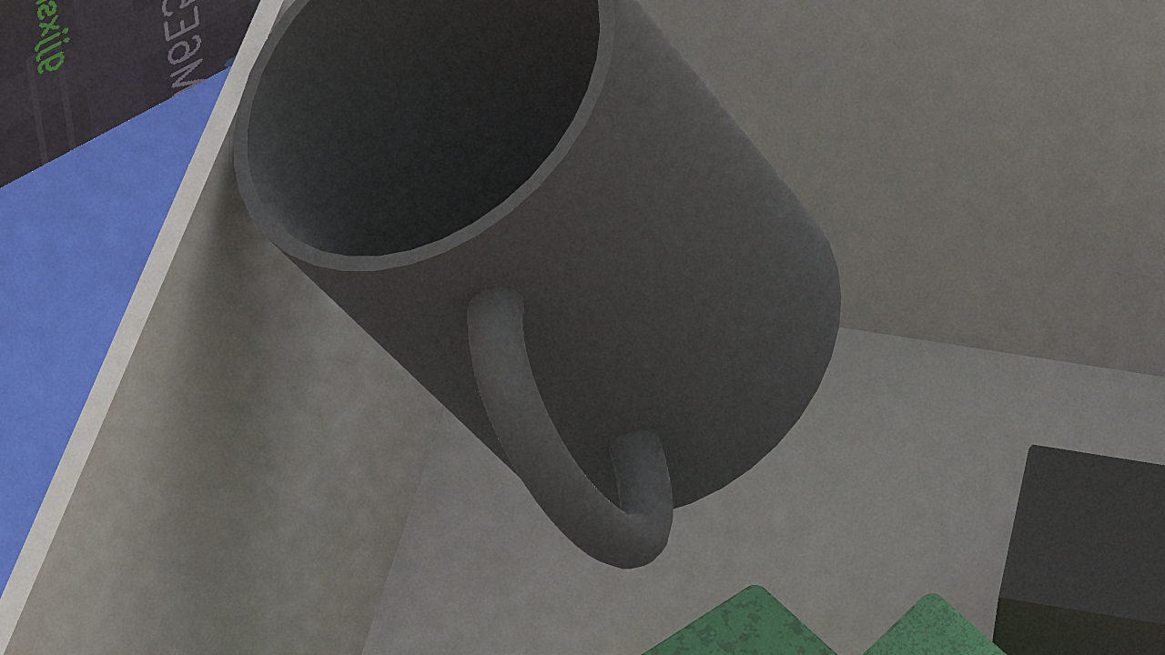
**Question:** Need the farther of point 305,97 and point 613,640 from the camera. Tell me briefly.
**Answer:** Point 613,640 sits farther back.

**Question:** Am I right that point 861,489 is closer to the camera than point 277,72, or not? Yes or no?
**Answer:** no

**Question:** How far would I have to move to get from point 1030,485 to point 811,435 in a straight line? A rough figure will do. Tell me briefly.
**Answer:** roughly 4 in

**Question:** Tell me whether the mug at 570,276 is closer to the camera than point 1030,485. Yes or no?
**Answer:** yes

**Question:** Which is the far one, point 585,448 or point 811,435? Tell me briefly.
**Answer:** Farther: point 811,435

